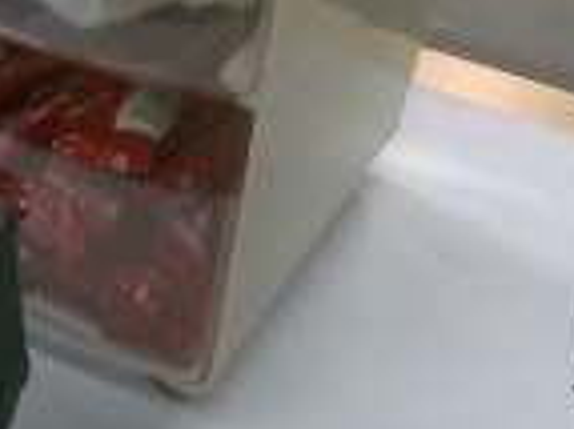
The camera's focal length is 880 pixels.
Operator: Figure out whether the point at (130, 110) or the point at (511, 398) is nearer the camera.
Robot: point at (130, 110)
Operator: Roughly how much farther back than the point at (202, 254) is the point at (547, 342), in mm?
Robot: 93
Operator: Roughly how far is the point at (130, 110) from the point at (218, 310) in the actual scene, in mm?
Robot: 52
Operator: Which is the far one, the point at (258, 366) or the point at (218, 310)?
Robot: point at (258, 366)
